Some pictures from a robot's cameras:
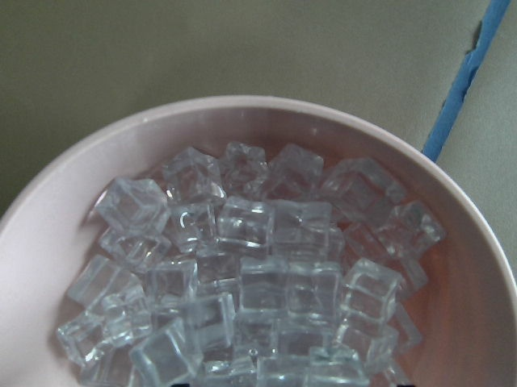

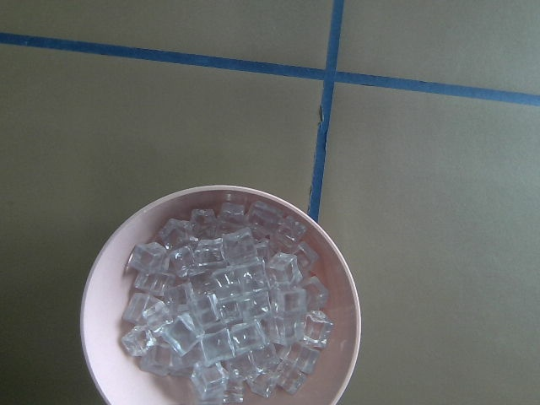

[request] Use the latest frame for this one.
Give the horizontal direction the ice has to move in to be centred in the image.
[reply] right
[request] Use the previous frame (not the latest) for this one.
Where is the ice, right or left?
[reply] left
